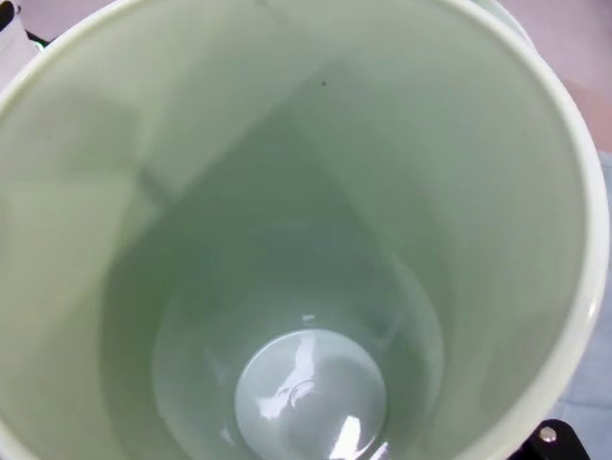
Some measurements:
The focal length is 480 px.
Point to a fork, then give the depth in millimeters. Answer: I can't spot any fork.
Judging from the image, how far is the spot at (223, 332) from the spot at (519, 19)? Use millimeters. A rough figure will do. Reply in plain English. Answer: In the real scene, the spot at (223, 332) and the spot at (519, 19) are separated by 2283 mm, point to point.
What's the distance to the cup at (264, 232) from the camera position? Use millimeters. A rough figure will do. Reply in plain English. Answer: The photo places the cup at (264, 232) at a depth of 147 mm.
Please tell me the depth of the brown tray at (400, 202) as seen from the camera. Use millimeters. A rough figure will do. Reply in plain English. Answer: This photo doesn't show any brown tray.
